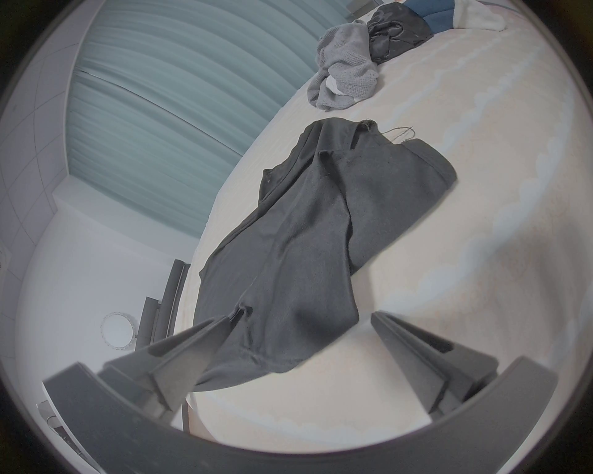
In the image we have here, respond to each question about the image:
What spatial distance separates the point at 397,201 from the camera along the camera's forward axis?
102 mm

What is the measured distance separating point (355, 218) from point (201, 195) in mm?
2127

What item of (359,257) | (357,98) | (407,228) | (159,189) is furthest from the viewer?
(159,189)

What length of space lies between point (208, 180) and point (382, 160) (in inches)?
76.94

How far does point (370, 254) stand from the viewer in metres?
0.11

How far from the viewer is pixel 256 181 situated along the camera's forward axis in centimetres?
44.2

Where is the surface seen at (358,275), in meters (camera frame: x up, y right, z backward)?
(-0.028, 0.045, -0.109)

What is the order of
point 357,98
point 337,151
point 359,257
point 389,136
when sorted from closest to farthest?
1. point 359,257
2. point 389,136
3. point 337,151
4. point 357,98

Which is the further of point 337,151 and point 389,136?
point 337,151

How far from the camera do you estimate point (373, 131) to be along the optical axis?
144 mm

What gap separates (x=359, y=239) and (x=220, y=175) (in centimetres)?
186.9

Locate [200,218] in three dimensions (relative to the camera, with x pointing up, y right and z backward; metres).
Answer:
(0.270, -1.364, -2.091)

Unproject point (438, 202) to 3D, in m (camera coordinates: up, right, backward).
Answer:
(0.022, 0.092, -0.081)

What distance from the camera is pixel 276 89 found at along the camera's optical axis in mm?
1017

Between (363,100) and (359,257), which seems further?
(363,100)

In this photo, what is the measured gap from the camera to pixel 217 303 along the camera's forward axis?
0.943 feet

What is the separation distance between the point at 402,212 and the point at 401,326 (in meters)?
0.07

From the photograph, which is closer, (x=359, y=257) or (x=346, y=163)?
(x=359, y=257)

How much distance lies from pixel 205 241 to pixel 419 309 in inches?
34.48

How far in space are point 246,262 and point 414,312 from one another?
24.3 cm

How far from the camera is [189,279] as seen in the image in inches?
29.12

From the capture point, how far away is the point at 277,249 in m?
0.18

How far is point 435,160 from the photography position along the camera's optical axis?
8.6cm
